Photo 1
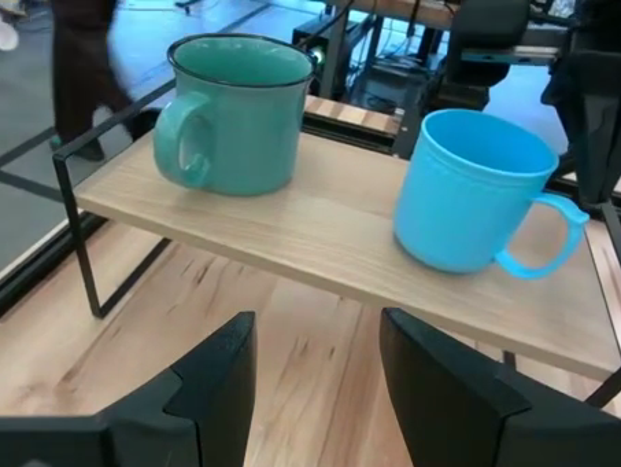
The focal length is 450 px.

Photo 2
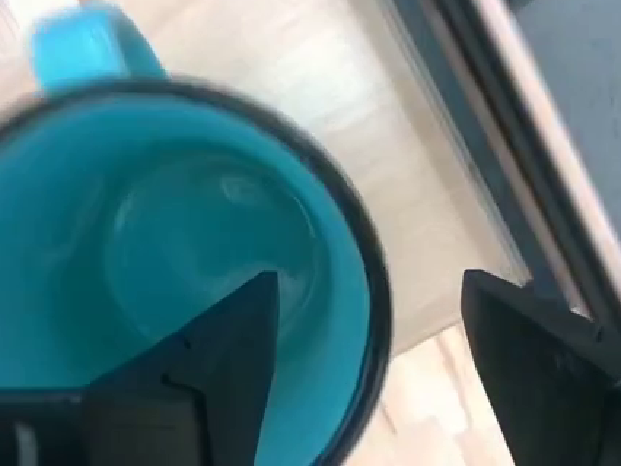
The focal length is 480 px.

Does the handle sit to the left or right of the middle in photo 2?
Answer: left
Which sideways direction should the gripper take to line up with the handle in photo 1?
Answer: right
